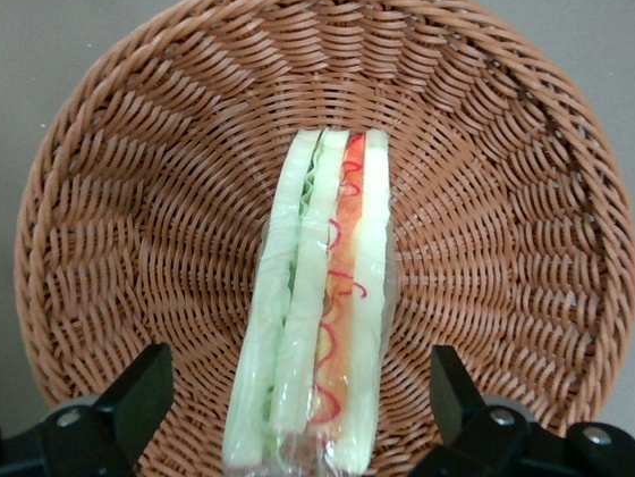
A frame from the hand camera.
Q: Lining up with the basket weave — what's the left/right and up/down move for the gripper? Report lengths in centimetres. Positive means right and up.
A: (-9.5, +4.1)
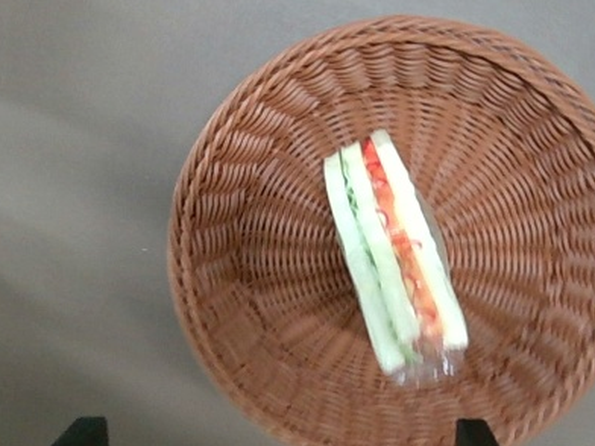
Q: Lining up with the basket weave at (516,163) — what's the left/right and up/down move for the gripper? Report lengths in centimetres. Count right and up as positive.
A: (+13.7, +6.3)
